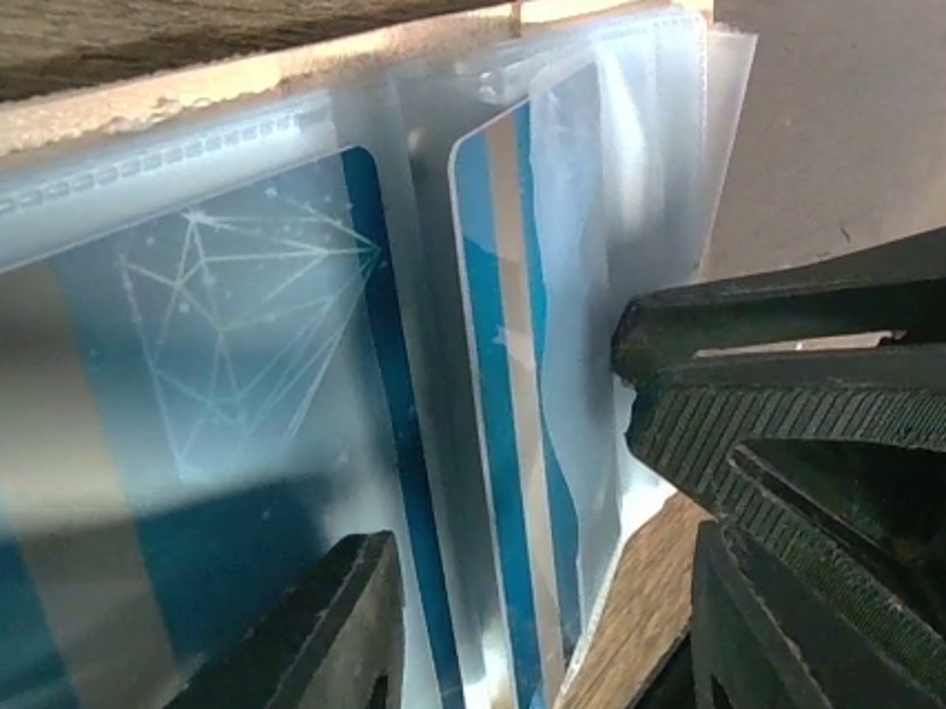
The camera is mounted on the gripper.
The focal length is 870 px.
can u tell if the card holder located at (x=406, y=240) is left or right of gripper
Left
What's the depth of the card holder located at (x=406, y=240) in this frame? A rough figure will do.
4 inches
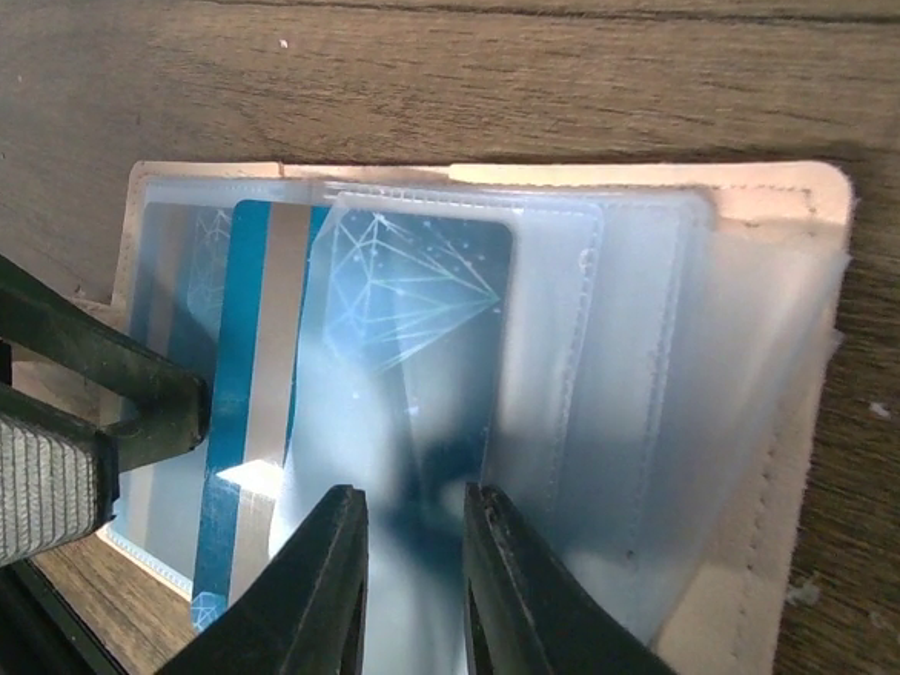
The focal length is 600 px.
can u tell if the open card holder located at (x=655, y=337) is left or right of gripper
Right
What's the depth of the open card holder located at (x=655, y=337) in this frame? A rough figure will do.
3 inches
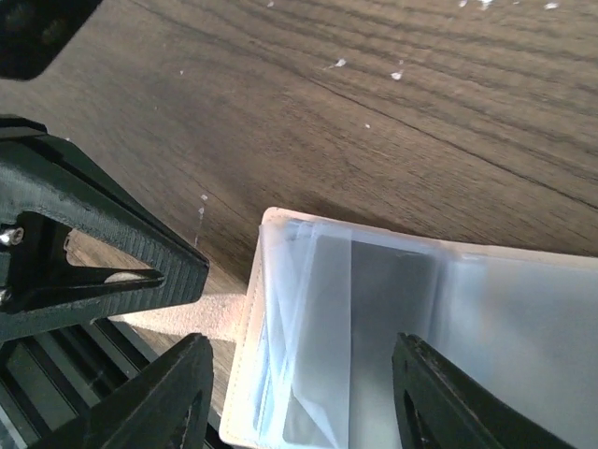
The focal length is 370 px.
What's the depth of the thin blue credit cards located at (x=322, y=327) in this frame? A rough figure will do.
6 inches
